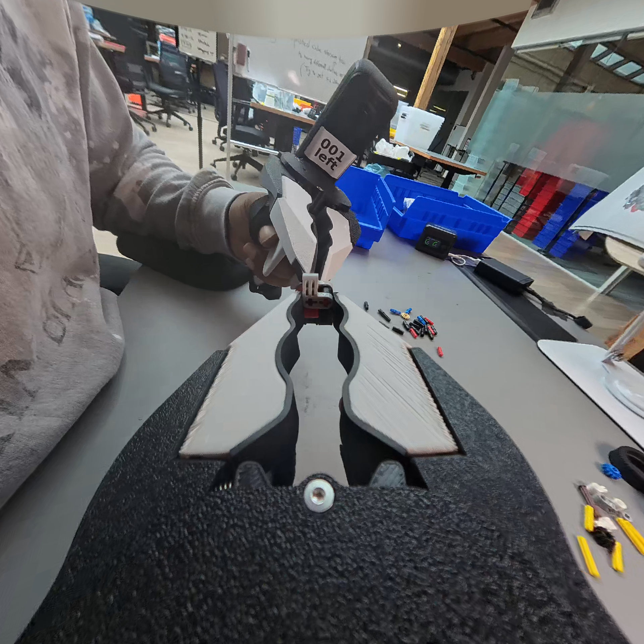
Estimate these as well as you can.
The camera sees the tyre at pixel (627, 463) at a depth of 258 mm.
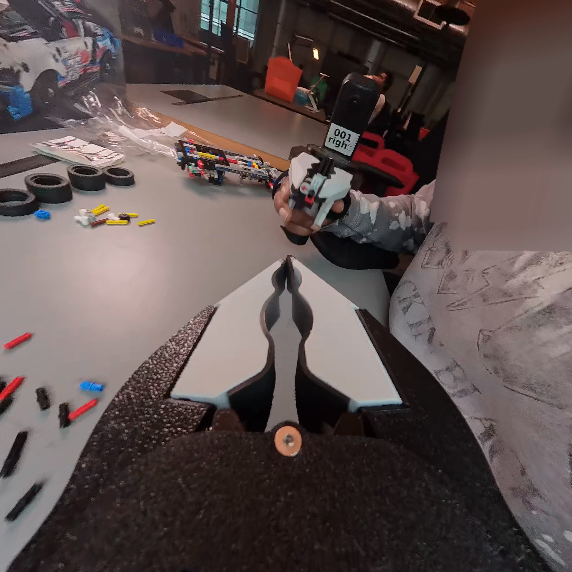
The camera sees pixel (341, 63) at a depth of 4562 mm.
